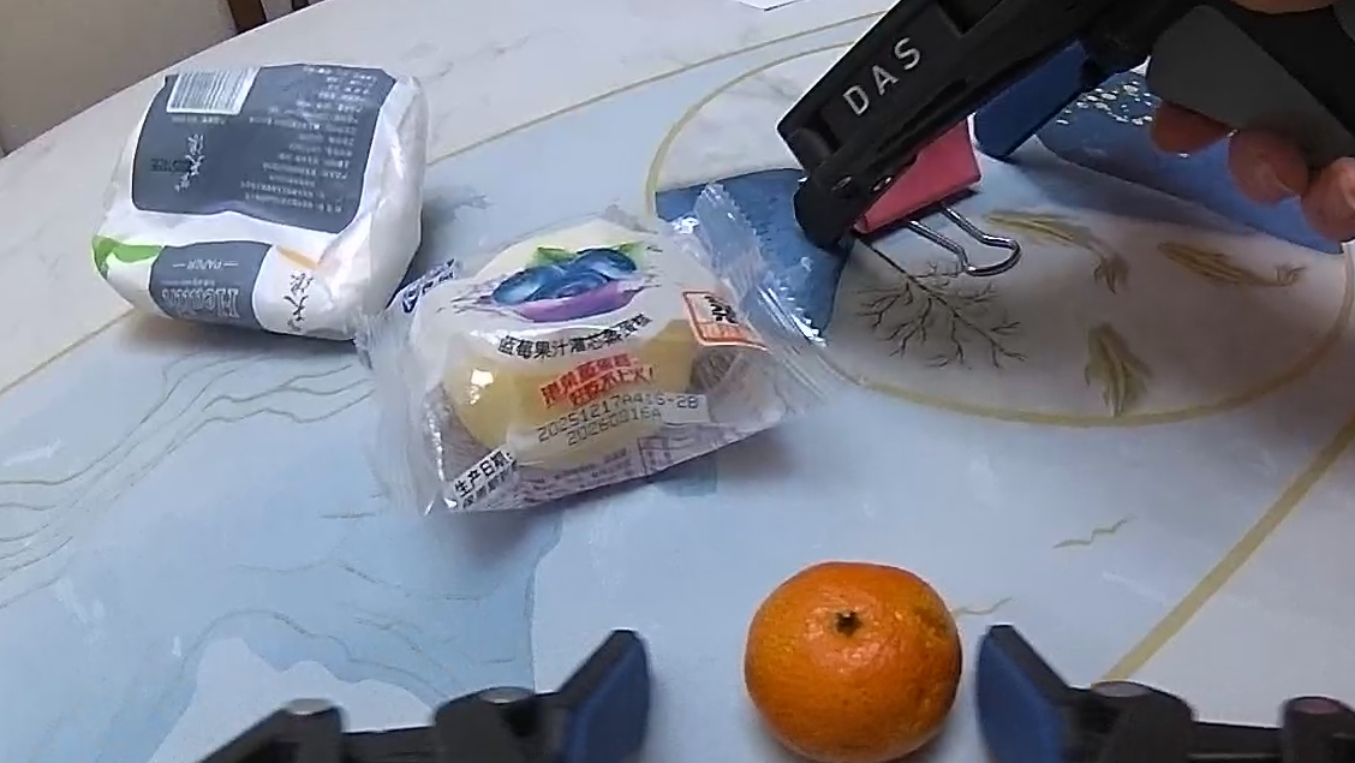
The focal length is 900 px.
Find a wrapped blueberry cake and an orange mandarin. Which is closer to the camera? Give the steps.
Wrapped blueberry cake: at (583, 357), depth ≈ 17.6 cm
Orange mandarin: at (853, 666), depth ≈ 13.9 cm
Compare the depths: 13.9 < 17.6
Closer to the camera: orange mandarin
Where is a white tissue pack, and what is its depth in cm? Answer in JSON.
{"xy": [264, 201], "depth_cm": 23.8}
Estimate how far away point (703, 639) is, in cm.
17.5
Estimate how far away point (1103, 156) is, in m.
0.309
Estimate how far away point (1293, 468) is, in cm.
20.4
